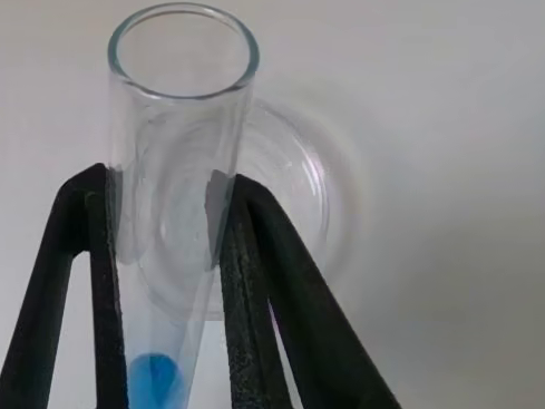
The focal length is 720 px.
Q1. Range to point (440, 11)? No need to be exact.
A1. Roughly 35 centimeters from the viewpoint.

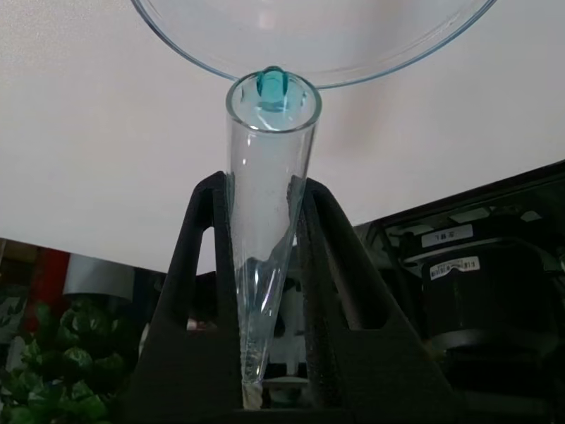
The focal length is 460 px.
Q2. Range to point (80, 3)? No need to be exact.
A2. Roughly 16 centimeters from the viewpoint.

